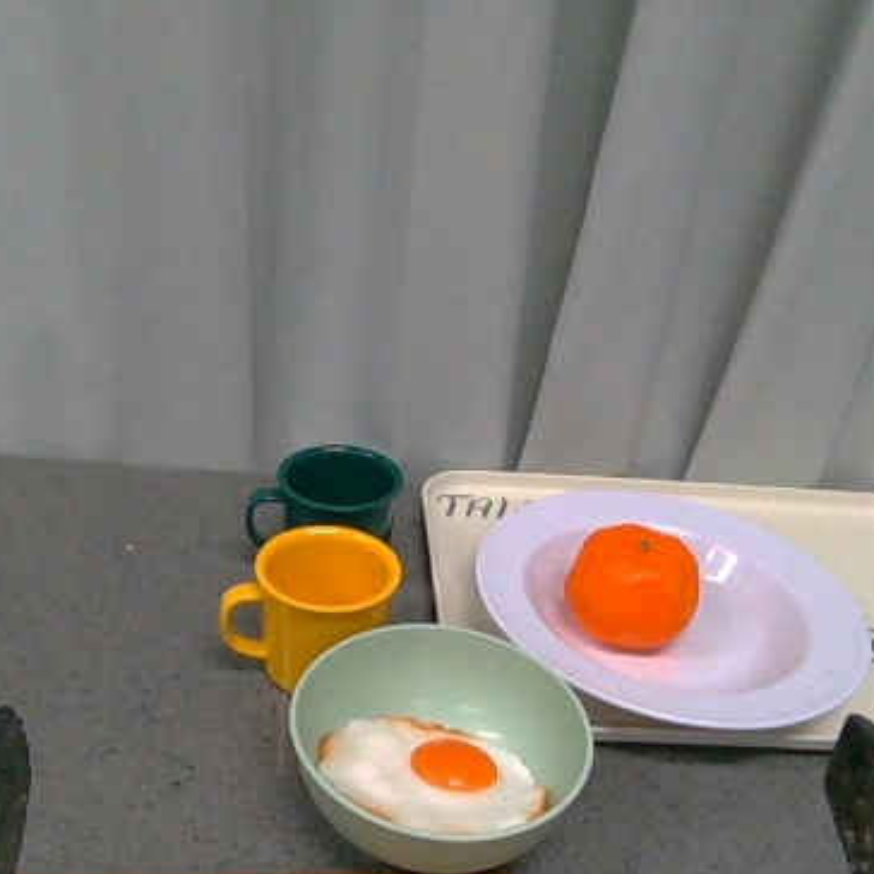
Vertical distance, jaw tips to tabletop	0.274 m
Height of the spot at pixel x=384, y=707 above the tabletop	0.025 m
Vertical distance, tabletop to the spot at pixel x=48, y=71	0.271 m
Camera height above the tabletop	0.344 m
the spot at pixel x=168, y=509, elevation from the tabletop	0.000 m
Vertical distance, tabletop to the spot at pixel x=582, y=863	0.000 m
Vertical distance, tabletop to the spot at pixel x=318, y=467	0.063 m
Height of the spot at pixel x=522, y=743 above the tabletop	0.026 m
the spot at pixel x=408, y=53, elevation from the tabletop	0.292 m
